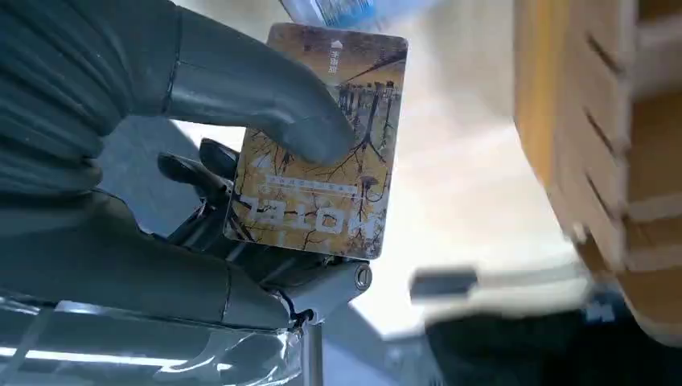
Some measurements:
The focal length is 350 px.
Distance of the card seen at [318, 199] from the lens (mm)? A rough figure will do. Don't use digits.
one hundred twenty-two millimetres

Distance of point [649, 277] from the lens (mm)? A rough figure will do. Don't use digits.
one hundred forty-four millimetres

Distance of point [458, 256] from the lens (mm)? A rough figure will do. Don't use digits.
three hundred seventy-four millimetres

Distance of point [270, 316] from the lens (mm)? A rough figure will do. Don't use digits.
ninety-six millimetres

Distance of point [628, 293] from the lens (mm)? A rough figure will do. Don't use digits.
one hundred forty-four millimetres

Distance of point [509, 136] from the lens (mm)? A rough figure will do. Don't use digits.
two hundred forty-eight millimetres

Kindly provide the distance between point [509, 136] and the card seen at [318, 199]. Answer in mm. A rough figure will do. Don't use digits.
one hundred eighty-five millimetres

